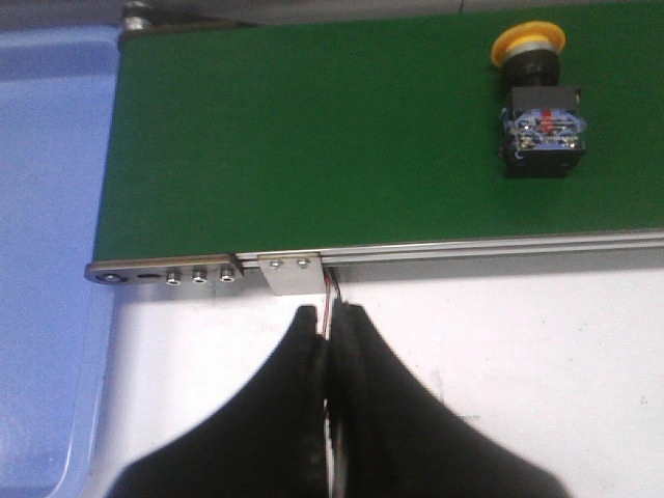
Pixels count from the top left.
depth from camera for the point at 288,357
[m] 0.089 meters
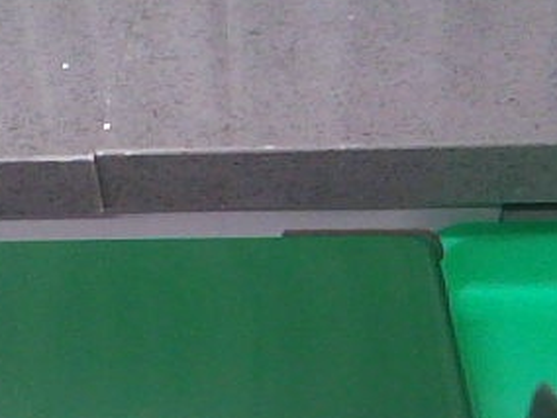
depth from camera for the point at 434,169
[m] 0.529 meters
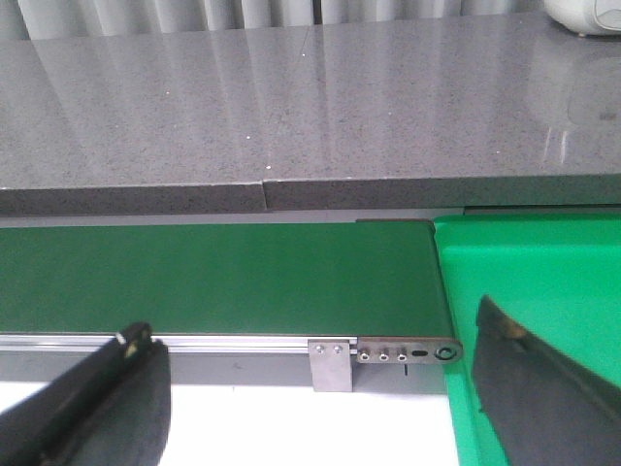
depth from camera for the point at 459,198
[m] 0.521 meters
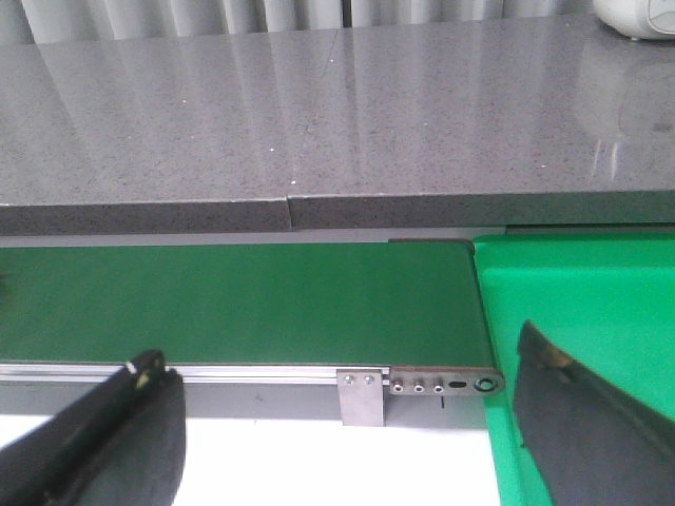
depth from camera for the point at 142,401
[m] 0.097 meters
